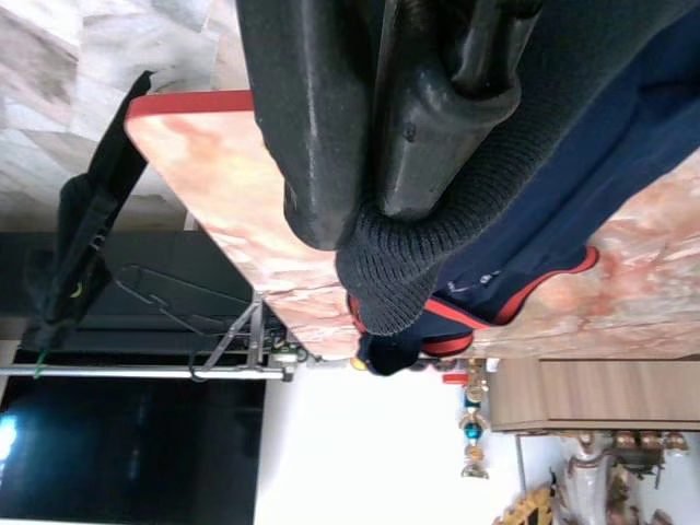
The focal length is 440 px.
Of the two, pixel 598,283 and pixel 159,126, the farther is pixel 598,283.
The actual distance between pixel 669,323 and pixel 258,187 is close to 67 centimetres.
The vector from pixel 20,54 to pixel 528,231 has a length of 137 centimetres.
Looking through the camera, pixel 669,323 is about 65 centimetres away.
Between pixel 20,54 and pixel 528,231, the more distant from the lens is pixel 20,54.
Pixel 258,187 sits 28 centimetres from the camera.
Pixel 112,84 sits 120 centimetres from the camera.
